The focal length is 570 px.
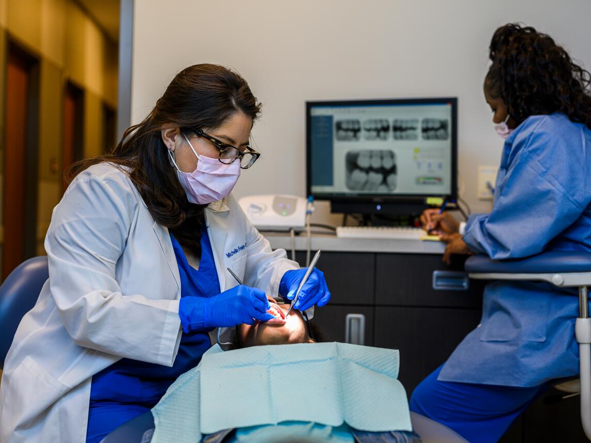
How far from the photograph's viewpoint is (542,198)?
4.49 ft

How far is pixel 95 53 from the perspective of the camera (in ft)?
19.7

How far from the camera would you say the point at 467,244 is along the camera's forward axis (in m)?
1.60

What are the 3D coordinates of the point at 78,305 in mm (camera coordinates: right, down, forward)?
(-379, 147, 996)

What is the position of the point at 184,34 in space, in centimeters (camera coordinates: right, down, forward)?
(-48, -81, 248)

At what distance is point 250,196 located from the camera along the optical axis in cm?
239

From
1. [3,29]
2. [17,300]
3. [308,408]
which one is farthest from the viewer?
[3,29]

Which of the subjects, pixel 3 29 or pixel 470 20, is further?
pixel 3 29

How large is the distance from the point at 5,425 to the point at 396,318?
129 cm

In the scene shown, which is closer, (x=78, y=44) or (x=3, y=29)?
(x=3, y=29)

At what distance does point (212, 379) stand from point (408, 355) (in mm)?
1326

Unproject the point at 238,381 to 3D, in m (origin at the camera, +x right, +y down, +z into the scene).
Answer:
(-0.08, 0.22, 0.79)

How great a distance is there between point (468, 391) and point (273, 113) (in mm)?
1433

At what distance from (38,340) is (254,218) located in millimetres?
1104

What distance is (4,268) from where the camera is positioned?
401cm

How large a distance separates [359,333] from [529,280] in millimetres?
716

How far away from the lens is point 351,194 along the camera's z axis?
2224 millimetres

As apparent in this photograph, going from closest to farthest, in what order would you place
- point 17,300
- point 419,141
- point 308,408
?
point 308,408
point 17,300
point 419,141

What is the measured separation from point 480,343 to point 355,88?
4.30 ft

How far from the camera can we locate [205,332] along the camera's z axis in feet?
4.09

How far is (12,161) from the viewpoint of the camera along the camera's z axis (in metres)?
4.12

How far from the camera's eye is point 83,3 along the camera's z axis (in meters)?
5.17

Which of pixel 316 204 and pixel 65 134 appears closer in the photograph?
pixel 316 204
